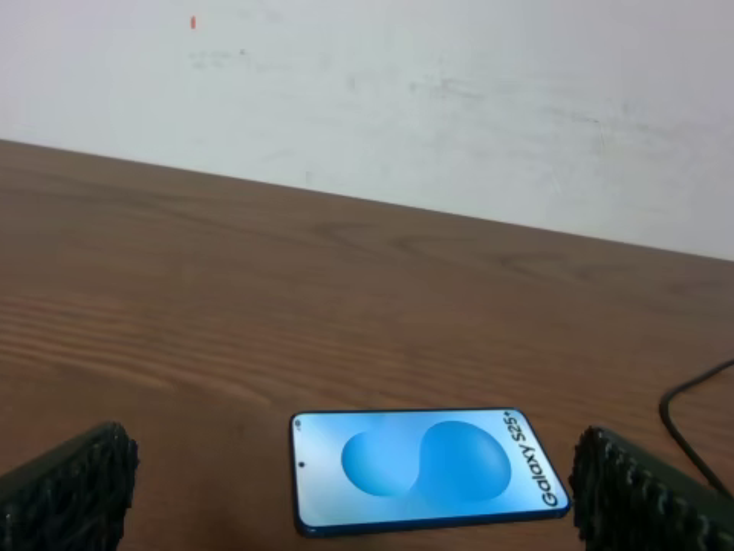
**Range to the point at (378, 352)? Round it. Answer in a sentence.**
The estimated depth of the point at (378, 352) from the camera is 0.38 m.

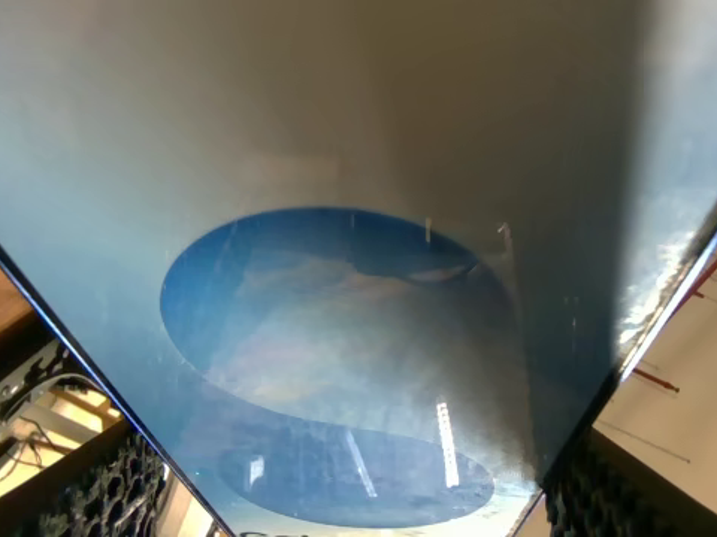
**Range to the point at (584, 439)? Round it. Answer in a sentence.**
The estimated depth of the point at (584, 439) from the camera is 0.08 m.

